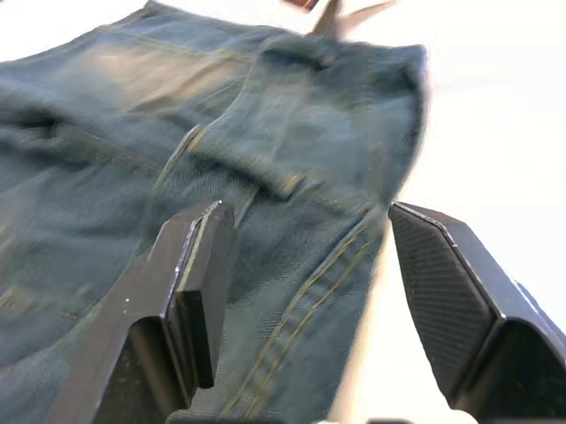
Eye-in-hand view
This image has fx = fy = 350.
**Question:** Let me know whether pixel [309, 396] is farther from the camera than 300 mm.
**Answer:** no

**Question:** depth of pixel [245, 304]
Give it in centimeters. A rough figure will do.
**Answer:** 15 cm

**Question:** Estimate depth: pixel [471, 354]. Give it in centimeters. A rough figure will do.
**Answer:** 6 cm

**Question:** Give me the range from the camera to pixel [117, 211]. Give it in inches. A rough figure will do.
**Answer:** 7 in

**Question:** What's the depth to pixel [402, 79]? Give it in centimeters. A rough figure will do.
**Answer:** 27 cm

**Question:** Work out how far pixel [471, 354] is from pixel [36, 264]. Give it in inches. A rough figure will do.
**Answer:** 7 in

